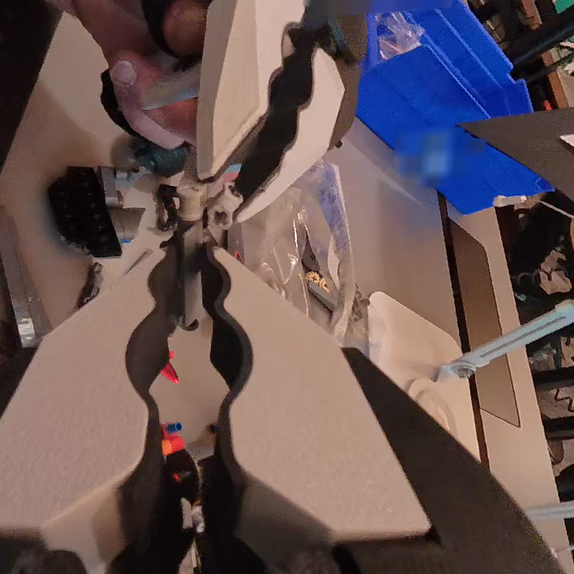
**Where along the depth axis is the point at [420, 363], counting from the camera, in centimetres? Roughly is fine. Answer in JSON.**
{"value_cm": 50}

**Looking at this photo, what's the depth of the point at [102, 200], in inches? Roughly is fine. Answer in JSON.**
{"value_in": 11}

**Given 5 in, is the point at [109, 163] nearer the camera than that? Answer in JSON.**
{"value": false}

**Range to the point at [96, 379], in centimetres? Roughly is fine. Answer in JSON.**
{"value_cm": 8}

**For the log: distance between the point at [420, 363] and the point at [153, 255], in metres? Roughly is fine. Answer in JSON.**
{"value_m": 0.42}

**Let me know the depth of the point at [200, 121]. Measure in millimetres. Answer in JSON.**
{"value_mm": 142}

